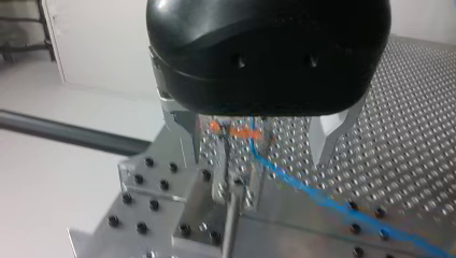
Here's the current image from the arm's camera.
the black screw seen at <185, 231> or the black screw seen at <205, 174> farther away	black screw seen at <205, 174>
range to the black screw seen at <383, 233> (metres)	0.35
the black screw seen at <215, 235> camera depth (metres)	0.32
